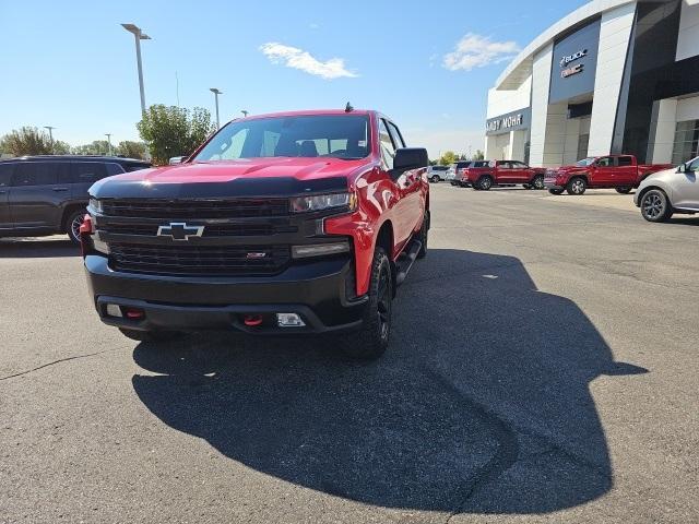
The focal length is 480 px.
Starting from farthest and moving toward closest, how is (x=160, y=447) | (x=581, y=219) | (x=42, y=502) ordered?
(x=581, y=219) → (x=160, y=447) → (x=42, y=502)

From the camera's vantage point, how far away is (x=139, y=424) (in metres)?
2.86

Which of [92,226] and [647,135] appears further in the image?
[647,135]

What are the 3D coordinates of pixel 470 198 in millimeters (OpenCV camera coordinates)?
(5899, -3123, 23406)

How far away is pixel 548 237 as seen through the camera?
10281 mm

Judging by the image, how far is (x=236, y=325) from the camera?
2922 millimetres

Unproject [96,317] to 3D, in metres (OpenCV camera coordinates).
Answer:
(-2.61, 0.57, 4.94)

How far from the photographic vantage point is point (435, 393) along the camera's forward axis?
10.5 feet

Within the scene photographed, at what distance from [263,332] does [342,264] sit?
0.64 meters

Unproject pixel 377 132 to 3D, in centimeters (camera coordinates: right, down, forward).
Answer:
(26, -123, 454)

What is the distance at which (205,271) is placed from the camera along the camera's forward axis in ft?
9.89

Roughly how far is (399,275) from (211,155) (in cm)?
207

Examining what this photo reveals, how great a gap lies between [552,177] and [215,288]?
2465cm

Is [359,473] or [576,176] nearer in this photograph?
[359,473]

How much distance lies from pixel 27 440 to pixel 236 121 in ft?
11.6

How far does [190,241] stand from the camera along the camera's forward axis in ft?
9.68

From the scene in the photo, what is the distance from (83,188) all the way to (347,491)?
30.7 feet

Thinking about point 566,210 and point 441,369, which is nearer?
point 441,369

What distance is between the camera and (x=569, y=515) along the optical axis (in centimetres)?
209

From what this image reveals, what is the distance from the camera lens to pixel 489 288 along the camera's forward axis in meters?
5.91

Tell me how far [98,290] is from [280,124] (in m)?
2.38

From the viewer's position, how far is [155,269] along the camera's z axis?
313 centimetres

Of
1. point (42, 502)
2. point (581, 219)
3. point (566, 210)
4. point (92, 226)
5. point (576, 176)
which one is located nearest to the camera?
point (42, 502)
